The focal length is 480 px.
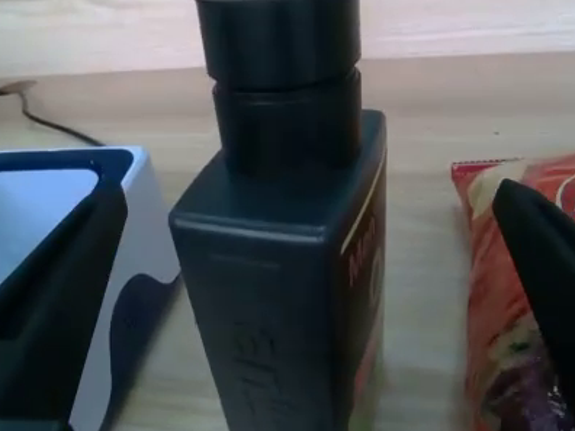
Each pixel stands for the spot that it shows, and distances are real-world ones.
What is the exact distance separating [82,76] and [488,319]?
519mm

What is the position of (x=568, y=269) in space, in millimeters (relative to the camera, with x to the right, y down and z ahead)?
(54, 10, 92)

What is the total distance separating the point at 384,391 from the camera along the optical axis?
16.3 centimetres

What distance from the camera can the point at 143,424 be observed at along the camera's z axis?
6.39 inches

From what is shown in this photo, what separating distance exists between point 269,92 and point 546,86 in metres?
0.35

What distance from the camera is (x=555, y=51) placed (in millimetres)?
420

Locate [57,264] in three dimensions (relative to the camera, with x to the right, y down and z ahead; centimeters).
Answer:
(-4.5, 1.0, 9.1)

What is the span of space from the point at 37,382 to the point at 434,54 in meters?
0.45

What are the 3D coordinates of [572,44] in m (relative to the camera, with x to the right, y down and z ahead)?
(0.249, -0.150, 0.416)

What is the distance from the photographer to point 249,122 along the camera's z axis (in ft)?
0.28

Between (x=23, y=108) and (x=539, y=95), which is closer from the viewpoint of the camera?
(x=539, y=95)

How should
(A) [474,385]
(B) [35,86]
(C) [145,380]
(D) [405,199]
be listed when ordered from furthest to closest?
(B) [35,86]
(D) [405,199]
(C) [145,380]
(A) [474,385]

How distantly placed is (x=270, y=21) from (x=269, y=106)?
0.01 meters

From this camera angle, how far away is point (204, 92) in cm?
44.0

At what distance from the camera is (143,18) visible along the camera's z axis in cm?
48.9

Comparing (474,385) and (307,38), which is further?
(474,385)

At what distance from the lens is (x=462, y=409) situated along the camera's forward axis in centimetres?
15.4

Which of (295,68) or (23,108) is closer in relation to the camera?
(295,68)

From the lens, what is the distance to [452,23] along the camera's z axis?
0.43m

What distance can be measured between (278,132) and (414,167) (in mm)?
215

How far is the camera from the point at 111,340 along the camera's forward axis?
168mm

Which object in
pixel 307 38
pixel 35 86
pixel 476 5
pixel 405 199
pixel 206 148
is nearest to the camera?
pixel 307 38

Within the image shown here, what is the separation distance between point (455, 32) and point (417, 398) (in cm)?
37.5
